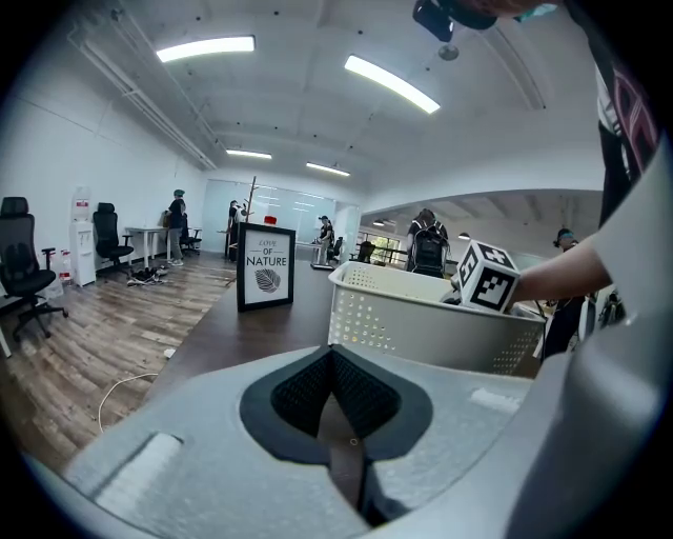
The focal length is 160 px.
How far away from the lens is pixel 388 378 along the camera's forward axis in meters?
0.061

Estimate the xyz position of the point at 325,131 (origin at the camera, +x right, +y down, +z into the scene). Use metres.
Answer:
(-0.183, -3.382, 3.232)

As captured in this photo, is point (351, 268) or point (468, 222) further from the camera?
point (468, 222)

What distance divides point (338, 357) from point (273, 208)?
16.959 ft

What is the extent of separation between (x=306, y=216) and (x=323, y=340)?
4906 mm

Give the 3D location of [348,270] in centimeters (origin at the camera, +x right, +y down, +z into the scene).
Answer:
(3.7, 0.6, 37.9)

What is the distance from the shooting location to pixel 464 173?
206.0 centimetres

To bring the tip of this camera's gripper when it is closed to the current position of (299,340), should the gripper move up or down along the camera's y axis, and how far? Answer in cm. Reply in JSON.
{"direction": "down", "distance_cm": 8.5}

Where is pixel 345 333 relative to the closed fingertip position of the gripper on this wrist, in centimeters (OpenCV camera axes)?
(0.8, 2.9, 8.1)

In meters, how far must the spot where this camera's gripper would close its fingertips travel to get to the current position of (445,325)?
0.138

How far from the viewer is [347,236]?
514.8 centimetres

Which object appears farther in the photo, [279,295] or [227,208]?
[227,208]

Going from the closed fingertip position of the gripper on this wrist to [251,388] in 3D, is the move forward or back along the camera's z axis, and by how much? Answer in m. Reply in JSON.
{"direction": "back", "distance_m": 0.059}

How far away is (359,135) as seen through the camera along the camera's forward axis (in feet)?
10.394

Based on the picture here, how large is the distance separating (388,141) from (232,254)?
4.794 meters

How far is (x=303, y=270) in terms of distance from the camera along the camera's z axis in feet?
2.915

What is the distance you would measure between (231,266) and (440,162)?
504.5 cm

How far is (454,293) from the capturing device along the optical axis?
0.254 metres

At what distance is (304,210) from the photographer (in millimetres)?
4773

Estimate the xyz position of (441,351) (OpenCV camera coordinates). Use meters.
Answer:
(0.139, 0.108, 0.167)

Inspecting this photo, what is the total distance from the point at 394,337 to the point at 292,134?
501.1 centimetres

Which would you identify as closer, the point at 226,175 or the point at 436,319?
the point at 436,319

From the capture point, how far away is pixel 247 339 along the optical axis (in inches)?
9.93

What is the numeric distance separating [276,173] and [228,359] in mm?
5451

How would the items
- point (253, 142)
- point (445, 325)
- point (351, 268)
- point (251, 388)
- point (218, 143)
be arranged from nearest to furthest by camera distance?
point (251, 388) → point (445, 325) → point (351, 268) → point (218, 143) → point (253, 142)

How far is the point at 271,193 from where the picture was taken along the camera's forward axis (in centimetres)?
448.0

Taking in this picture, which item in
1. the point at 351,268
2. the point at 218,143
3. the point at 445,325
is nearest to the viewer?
the point at 445,325
